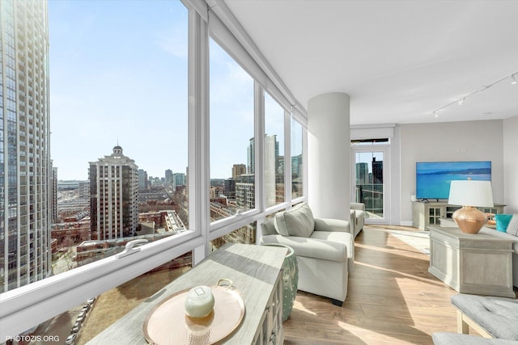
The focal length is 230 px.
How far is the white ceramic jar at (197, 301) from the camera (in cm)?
83.3
